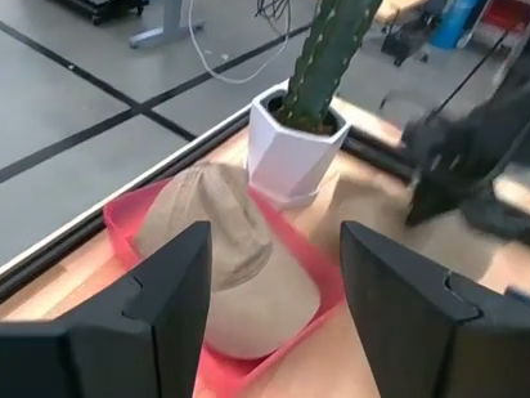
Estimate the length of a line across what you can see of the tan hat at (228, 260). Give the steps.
True size ≈ 20.4 cm
Opposite edges: (169, 182), (288, 339)
Apparent size = sqrt((288 - 169)^2 + (339 - 182)^2) = 197 px
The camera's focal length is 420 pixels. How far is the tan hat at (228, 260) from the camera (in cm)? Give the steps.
Distance from the camera = focal length * true size / apparent size = 420 * 20.4 / 197 = 43.5 cm
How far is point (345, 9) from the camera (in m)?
0.47
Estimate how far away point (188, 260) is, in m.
0.08
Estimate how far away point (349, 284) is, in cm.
9.7
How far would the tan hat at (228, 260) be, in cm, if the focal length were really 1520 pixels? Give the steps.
Distance from the camera = focal length * true size / apparent size = 1520 * 20.4 / 197 = 157.4 cm
